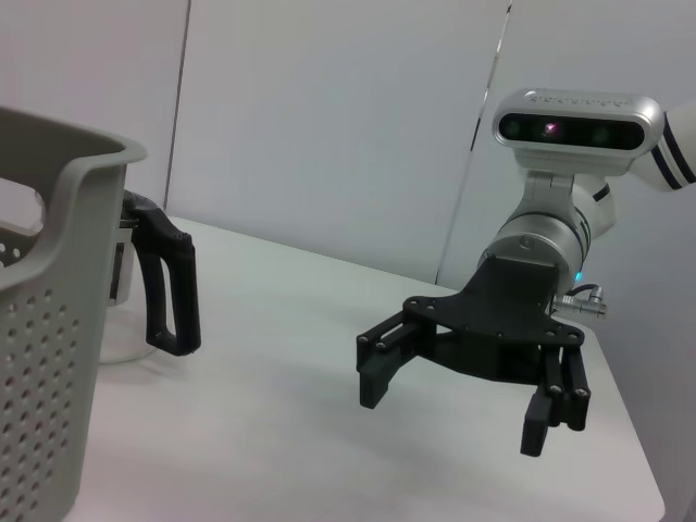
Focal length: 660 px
* **nearest to cam (the surface at <430, 174>|the surface at <505, 396>):** the surface at <505, 396>
* **nearest to cam (the surface at <566, 26>|the surface at <533, 367>):** the surface at <533, 367>
* **nearest to cam (the surface at <545, 243>|the surface at <597, 19>):** the surface at <545, 243>
* **the surface at <334, 338> distance from lens:** 62.8 cm
* **the surface at <430, 174> ↔ the surface at <545, 243> distance:** 44.2 cm
* **dist the surface at <533, 367> to the surface at <597, 19>:** 55.5 cm
